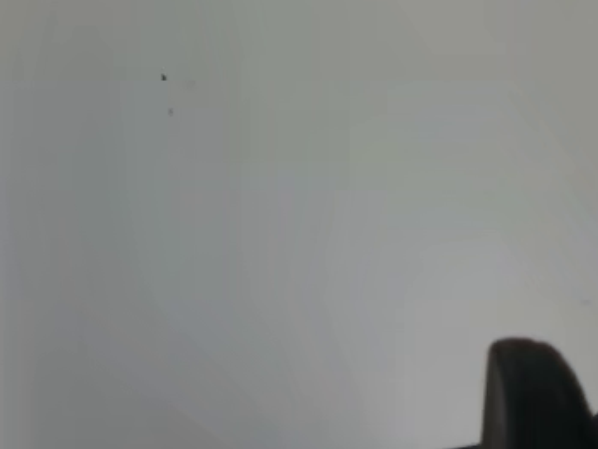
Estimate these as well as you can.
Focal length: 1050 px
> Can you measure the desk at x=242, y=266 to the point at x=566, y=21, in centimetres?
22.9 cm.
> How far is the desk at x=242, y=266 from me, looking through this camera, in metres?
0.577 m.
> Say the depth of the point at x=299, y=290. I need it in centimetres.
57.3 cm.
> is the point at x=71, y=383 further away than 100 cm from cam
No.
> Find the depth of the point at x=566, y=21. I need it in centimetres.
59.2 cm.
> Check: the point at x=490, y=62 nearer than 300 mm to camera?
No.
